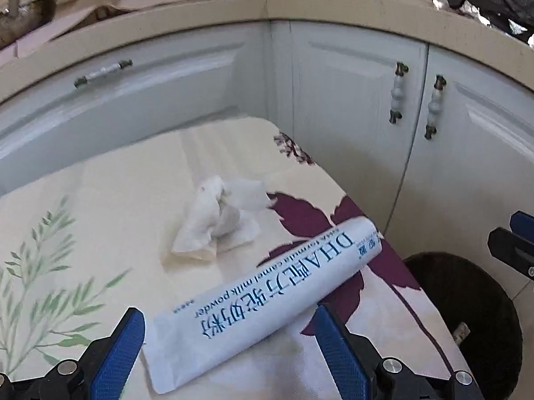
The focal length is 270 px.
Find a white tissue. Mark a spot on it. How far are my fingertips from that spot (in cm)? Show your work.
Where the fingertips would meet: at (228, 311), depth: about 13.1 cm
White tissue: at (218, 221), depth: about 16.4 cm
Ahead = object depth - fingertip depth = 16.4 - 13.1 = 3.3 cm
Right of the fingertips: about -0.6 cm
Down from the fingertips: about -4.6 cm
Distance = sqrt(ahead^2 + right^2 + down^2) = sqrt(3.3^2 + (-0.6)^2 + (-4.6)^2) = 5.7 cm
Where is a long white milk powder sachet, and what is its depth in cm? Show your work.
Position in the image: (191, 338)
Opposite edges: (246, 275), (276, 329)
Size in the image = sqrt((276 - 246)^2 + (329 - 275)^2) = 62 px
Real size: about 3.1 cm
Depth = focal length * real size / size in the image = 270 * 3.1 / 62 = 13.5 cm
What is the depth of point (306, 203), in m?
0.197
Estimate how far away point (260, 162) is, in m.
0.241
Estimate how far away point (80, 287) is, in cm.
16.7
